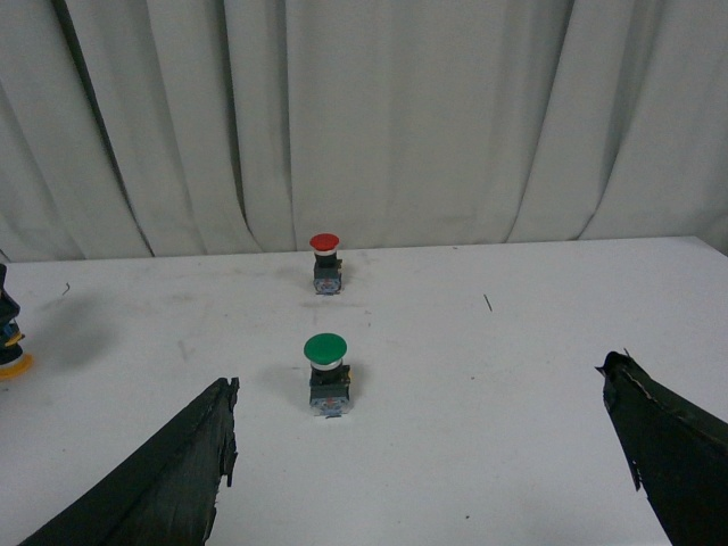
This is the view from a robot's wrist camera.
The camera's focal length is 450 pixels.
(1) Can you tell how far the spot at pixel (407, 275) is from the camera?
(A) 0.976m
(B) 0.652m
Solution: (B) 0.652m
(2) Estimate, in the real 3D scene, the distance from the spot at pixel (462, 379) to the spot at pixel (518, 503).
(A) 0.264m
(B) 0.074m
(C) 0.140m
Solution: (C) 0.140m
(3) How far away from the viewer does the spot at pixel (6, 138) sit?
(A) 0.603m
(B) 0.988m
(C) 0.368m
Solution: (A) 0.603m
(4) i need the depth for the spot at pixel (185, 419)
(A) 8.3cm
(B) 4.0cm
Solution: (A) 8.3cm
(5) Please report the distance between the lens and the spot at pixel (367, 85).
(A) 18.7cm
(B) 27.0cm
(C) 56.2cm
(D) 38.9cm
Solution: (C) 56.2cm
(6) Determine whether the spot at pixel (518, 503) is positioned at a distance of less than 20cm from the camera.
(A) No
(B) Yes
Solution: (A) No
